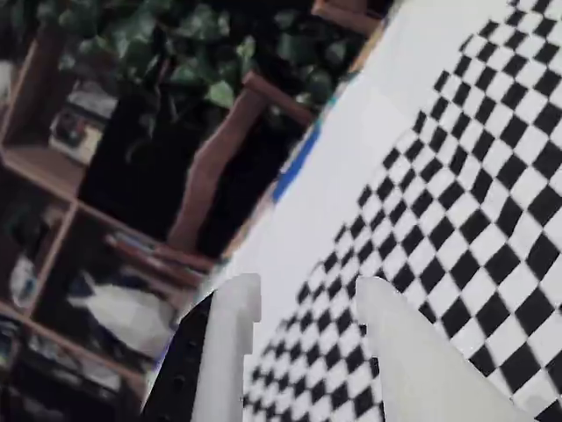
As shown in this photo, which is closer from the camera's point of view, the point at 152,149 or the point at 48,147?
the point at 152,149

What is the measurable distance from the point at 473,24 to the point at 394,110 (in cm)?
12.2

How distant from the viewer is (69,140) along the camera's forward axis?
1426mm

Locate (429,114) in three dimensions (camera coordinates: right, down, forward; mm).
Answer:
(97, -79, 394)

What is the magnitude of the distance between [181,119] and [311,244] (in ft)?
2.248

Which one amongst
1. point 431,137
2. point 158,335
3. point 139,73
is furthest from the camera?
point 158,335

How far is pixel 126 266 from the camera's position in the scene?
57.10 inches

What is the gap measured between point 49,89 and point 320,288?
148.2 cm

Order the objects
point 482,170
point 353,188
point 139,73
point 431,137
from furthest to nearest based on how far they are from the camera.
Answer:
point 139,73 → point 353,188 → point 431,137 → point 482,170

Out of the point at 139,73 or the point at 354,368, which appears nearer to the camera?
the point at 354,368

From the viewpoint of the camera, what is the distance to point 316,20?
3.400ft

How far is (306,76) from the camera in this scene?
105.0 centimetres

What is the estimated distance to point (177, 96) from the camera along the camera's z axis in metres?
1.048

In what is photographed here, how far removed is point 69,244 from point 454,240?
4.666 feet

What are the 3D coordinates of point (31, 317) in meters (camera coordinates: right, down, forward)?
(-1.005, 0.388, 1.369)

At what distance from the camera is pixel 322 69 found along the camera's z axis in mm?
1048

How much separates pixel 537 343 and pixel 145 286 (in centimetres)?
145.7

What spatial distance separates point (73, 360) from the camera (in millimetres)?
1453

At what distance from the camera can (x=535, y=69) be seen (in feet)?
0.932

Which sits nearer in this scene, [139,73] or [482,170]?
[482,170]

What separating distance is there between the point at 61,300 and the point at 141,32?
95.1 cm

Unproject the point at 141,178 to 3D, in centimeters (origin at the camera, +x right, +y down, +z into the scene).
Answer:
(-41.1, -6.8, 107.5)

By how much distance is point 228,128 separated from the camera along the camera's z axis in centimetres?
88.2
